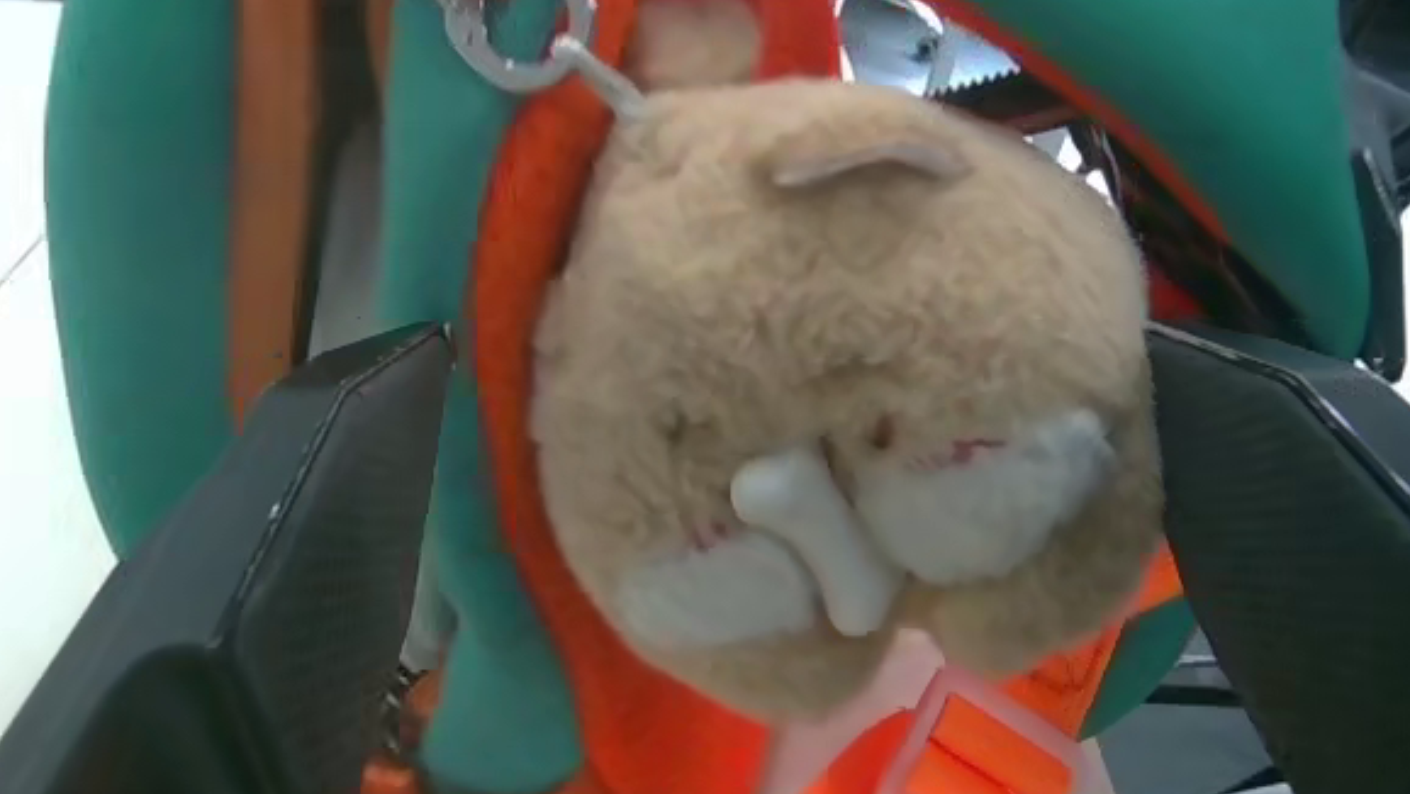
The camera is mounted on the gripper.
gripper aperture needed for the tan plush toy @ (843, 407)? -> 61 millimeters
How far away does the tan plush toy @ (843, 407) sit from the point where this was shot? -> 86 millimeters
